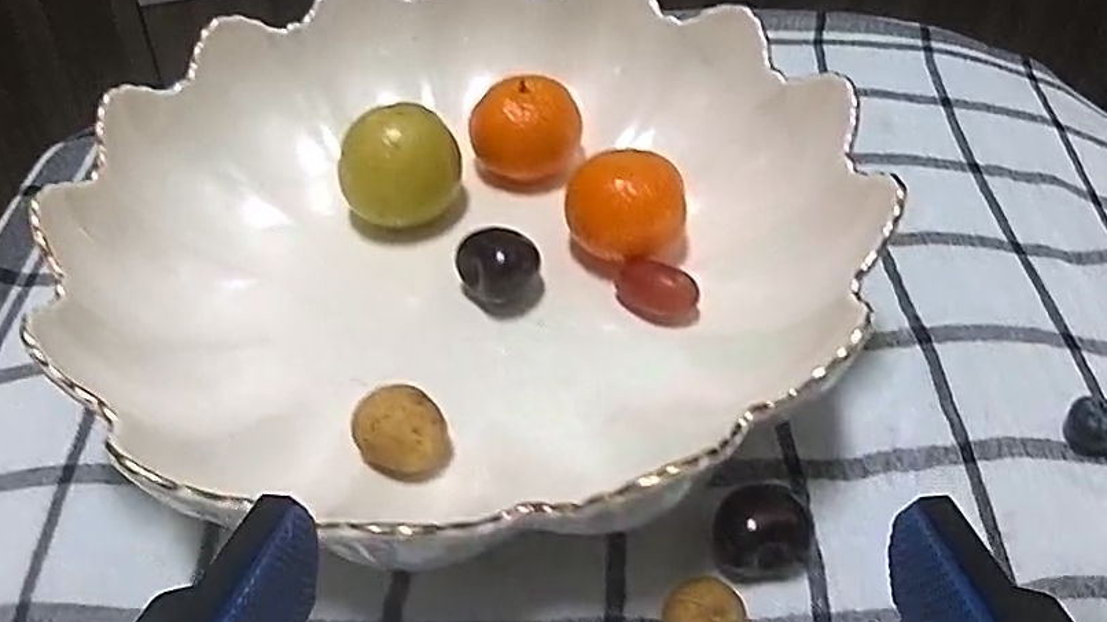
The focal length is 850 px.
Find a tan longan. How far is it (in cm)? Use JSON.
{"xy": [401, 431], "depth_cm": 23.2}
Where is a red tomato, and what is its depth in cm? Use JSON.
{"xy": [658, 290], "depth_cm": 28.5}
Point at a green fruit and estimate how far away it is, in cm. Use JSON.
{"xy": [401, 166], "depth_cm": 30.2}
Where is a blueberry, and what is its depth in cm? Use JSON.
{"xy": [1095, 427], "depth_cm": 24.4}
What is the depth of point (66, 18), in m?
0.707
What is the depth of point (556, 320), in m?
0.291
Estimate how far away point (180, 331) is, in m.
0.267
